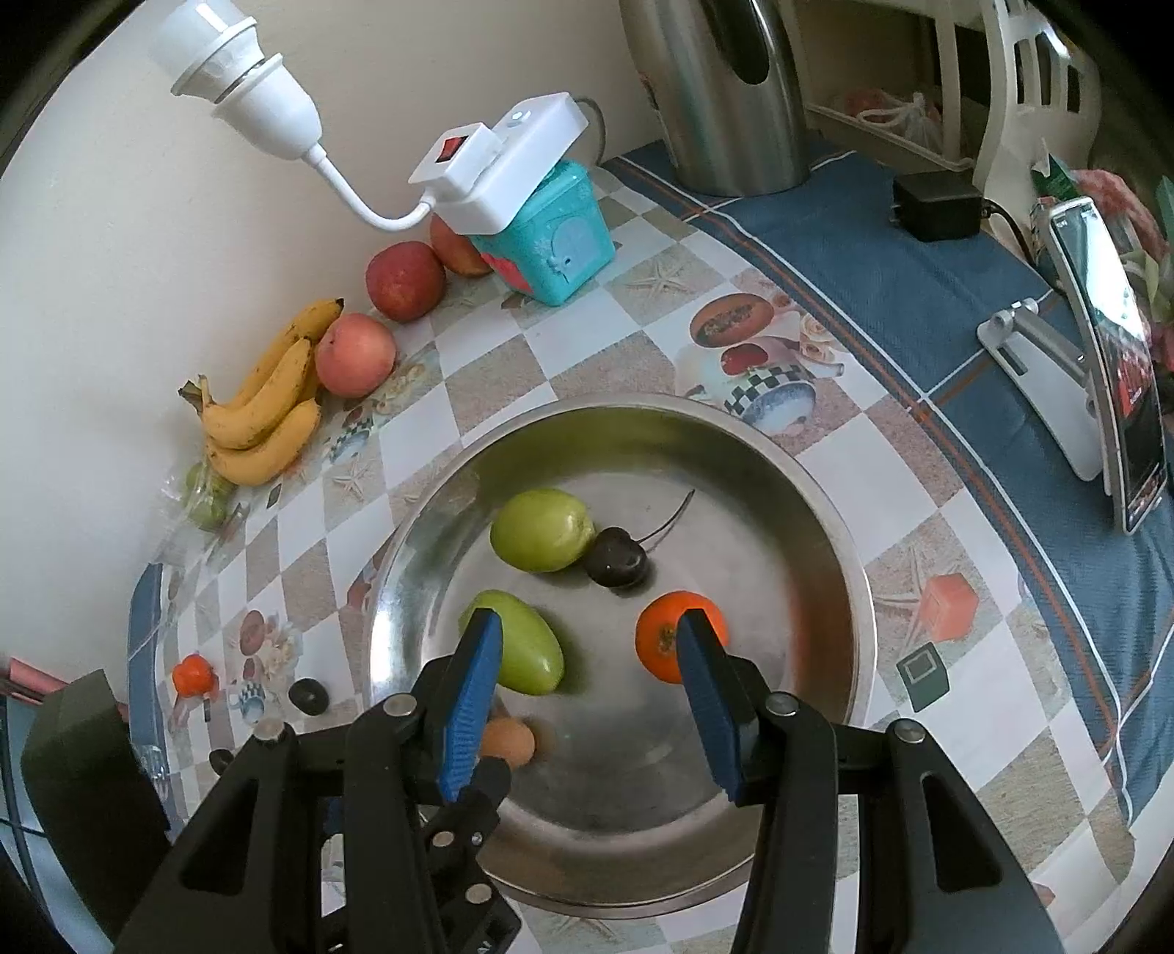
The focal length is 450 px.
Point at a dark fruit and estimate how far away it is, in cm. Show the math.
Pixel: (613, 561)
Endpoints: (593, 540), (638, 583)
Apparent size = sqrt((638 - 593)^2 + (583 - 540)^2) = 62 px
True size: about 2.7 cm
Depth = focal length * true size / apparent size = 450 * 2.7 / 62 = 19.6 cm
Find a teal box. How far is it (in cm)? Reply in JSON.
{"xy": [556, 243], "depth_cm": 25.5}
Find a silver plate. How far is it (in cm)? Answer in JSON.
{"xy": [617, 823], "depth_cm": 16.2}
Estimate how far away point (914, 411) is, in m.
0.177
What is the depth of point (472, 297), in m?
0.345
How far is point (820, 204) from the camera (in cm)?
25.3
